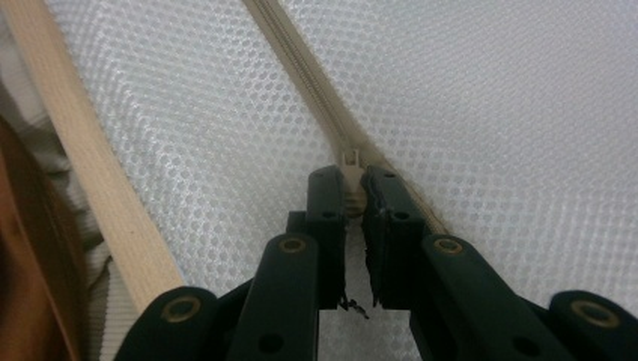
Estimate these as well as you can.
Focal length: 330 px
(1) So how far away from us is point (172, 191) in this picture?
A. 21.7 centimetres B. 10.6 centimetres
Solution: B
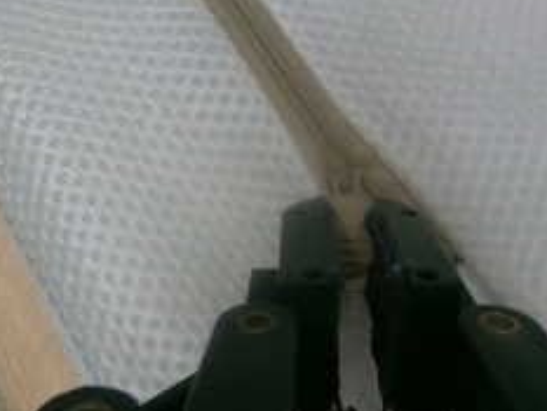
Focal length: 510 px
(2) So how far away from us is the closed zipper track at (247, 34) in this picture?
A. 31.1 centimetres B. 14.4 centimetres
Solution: B
